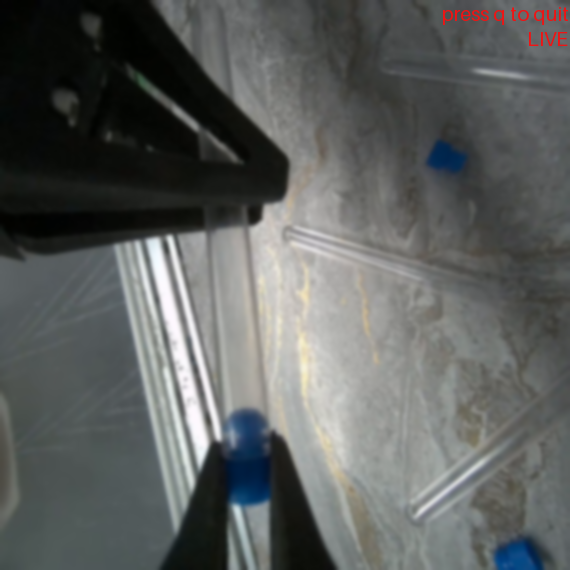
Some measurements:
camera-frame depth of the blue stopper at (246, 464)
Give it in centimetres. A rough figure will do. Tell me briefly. Its depth is about 9 centimeters.
